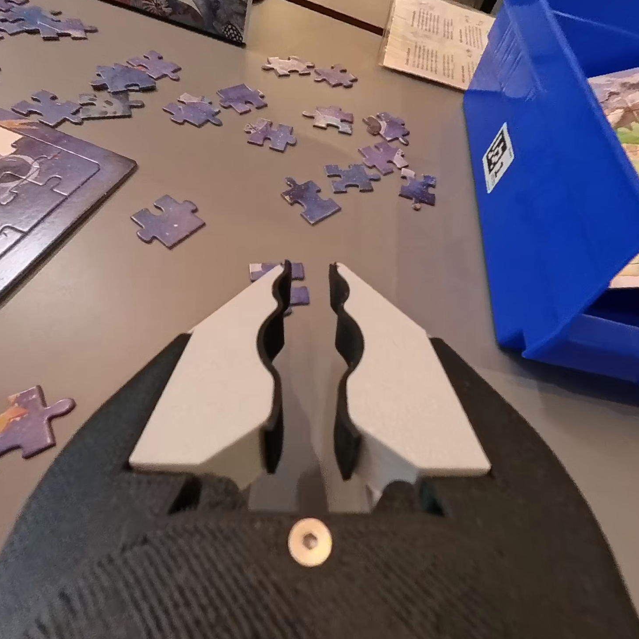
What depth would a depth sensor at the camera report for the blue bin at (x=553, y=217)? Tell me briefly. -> Around 16.8 cm.
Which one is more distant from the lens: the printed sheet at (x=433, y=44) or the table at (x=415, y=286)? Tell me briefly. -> The printed sheet, by depth.
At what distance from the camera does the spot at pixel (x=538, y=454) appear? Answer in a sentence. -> The depth is 6.9 cm.
